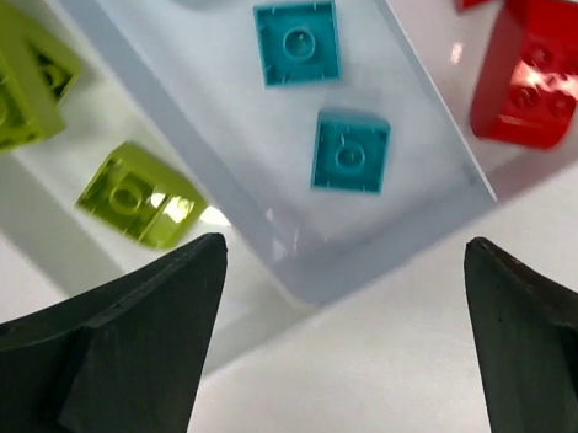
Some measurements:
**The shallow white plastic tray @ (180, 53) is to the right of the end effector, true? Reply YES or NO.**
NO

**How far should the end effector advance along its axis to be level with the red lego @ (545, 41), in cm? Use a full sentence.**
The fingertips would draw even with the red lego @ (545, 41) after a forward move of 7.3 centimeters.

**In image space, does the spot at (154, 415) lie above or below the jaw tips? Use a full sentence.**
In the picture, the spot at (154, 415) is below the jaw tips.

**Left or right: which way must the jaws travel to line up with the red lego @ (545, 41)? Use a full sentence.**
Relative to my fingers, the red lego @ (545, 41) is on my right.

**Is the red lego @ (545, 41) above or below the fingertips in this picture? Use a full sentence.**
The red lego @ (545, 41) appears above the fingertips in the picture.

